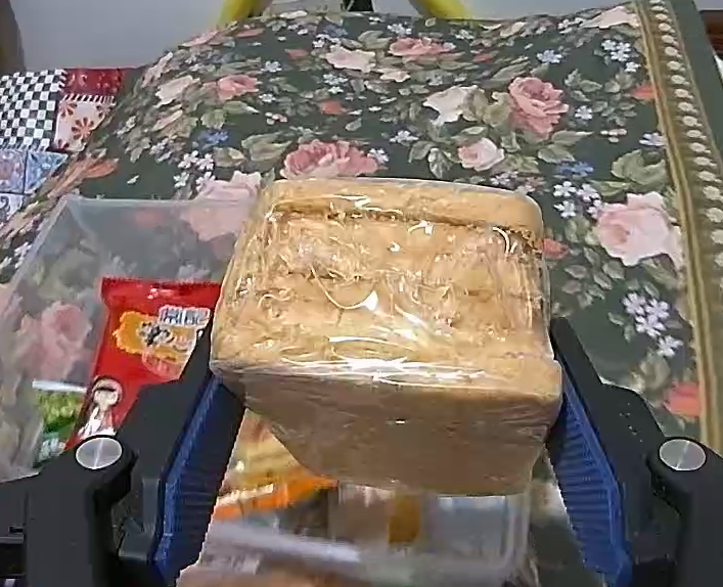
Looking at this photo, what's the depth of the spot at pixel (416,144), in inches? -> 17.3
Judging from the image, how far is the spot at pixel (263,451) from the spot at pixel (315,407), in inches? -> 4.7
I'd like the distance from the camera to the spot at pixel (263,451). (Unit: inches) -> 8.6
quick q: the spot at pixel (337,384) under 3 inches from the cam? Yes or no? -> No.
